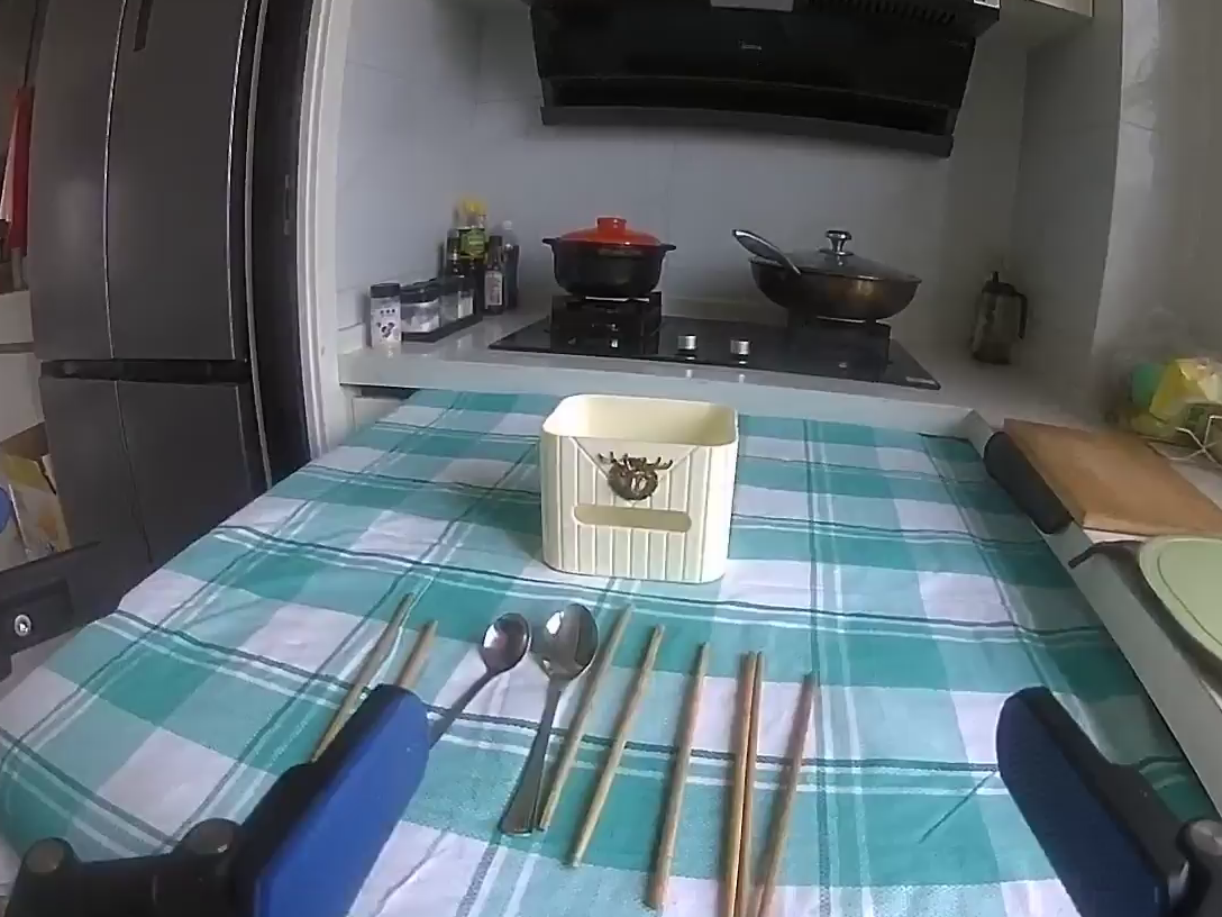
Grasp planning: width of the cream utensil box seen at (637, 474)? Answer in centimetres. ~15.7 cm
Looking at this photo, what's the depth of the cream utensil box seen at (637, 474)? Answer in centimetres. ~54.6 cm
What's the z-distance of the wooden board from the camera? Answer in centimetres. ~68.9 cm
